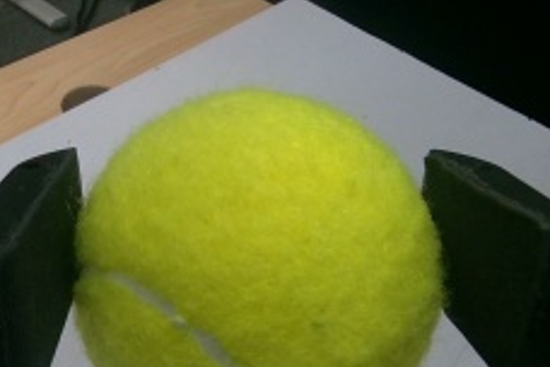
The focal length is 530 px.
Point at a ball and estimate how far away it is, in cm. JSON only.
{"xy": [256, 271], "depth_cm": 8.2}
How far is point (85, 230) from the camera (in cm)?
10.0
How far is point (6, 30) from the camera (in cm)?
165.0
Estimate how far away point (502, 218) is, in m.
0.086
